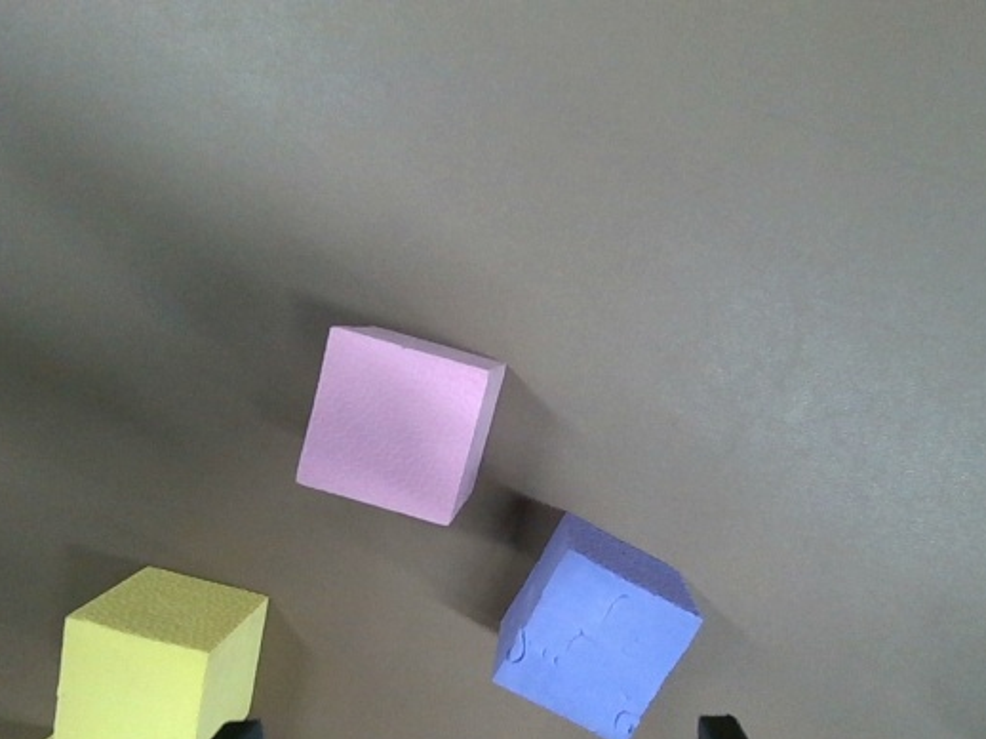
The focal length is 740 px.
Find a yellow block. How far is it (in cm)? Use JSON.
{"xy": [160, 652], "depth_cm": 29.0}
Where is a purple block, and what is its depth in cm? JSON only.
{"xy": [402, 414], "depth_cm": 26.4}
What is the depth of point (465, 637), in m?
0.346
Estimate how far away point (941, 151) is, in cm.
29.7
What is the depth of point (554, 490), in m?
0.331
